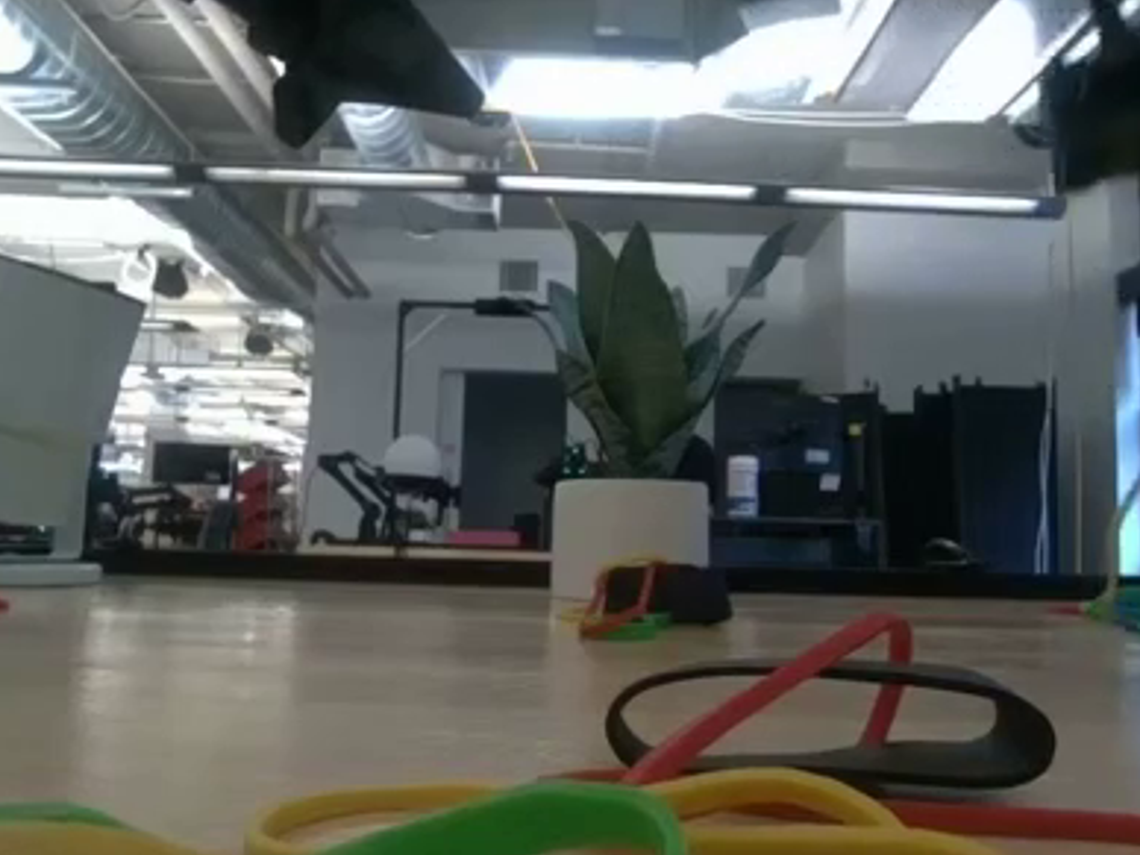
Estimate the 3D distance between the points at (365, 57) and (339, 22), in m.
0.017
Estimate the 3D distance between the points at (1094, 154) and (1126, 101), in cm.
2.7
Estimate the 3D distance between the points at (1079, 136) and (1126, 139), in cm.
1.9
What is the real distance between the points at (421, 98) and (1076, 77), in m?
0.271
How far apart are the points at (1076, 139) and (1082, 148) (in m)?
0.008
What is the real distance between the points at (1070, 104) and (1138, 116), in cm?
2.2
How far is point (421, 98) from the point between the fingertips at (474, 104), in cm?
2.4
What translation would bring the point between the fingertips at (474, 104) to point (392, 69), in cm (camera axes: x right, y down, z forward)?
-3.4, -0.7, -2.4
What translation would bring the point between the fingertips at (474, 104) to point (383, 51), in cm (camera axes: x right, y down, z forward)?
-3.7, -1.4, -2.7
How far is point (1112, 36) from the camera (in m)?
0.311
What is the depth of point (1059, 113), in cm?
33.3
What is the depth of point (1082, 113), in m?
0.328
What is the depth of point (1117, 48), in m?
0.309
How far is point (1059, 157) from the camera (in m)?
0.346
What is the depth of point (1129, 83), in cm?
31.8
